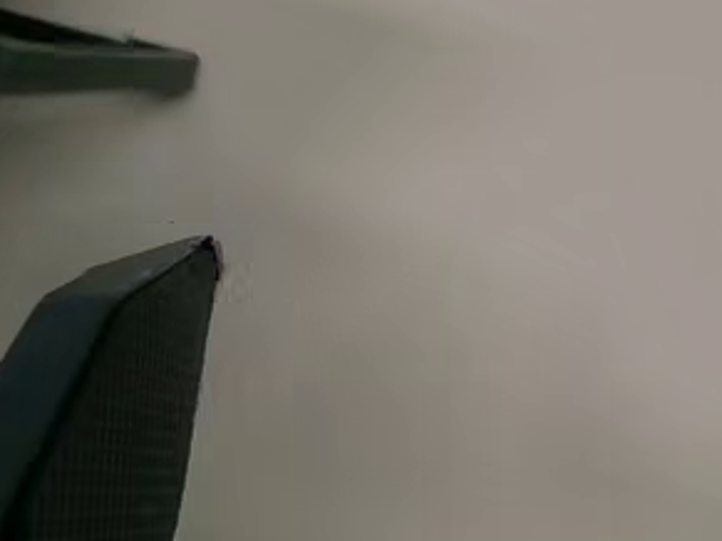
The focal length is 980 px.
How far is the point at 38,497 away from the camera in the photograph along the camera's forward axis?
0.212ft

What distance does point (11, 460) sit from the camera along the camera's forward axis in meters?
0.065

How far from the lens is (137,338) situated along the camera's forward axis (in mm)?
82

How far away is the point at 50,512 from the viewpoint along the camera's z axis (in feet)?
0.218

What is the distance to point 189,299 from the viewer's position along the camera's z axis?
97 millimetres

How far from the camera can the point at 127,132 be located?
0.238 m
